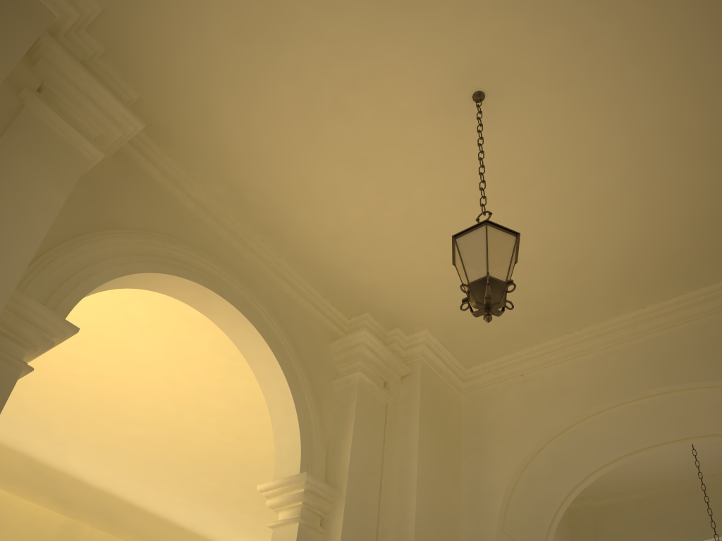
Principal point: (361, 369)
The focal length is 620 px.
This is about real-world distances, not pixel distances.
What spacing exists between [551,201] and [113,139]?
13.4ft

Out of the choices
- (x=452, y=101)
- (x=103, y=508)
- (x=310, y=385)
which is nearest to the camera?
(x=452, y=101)

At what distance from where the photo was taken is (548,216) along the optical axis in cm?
623

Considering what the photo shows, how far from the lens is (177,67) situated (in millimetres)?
5315

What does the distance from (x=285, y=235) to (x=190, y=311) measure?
2.08 metres

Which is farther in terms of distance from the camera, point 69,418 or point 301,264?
point 69,418

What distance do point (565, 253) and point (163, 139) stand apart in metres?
4.24

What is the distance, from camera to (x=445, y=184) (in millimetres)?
6032

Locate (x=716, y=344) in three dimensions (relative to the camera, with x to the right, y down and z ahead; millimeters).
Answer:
(3802, -265, 6600)

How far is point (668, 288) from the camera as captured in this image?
271 inches

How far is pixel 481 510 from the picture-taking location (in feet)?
24.0

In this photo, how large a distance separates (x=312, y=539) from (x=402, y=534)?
3.45 feet

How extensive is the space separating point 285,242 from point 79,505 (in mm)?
10042

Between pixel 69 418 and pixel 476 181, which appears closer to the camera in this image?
pixel 476 181

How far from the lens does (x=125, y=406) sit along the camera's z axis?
1020 centimetres

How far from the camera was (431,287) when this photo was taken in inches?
283

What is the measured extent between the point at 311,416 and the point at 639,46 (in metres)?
4.50

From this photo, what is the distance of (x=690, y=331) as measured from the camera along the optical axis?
6.86 m

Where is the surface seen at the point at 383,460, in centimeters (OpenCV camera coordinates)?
(26, 104, 704)

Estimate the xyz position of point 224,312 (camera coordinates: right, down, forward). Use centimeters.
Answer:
(-139, -58, 631)

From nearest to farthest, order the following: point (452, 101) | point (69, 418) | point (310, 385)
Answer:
point (452, 101)
point (310, 385)
point (69, 418)

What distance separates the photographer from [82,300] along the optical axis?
8.10 m

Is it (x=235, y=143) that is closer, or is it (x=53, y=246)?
(x=53, y=246)
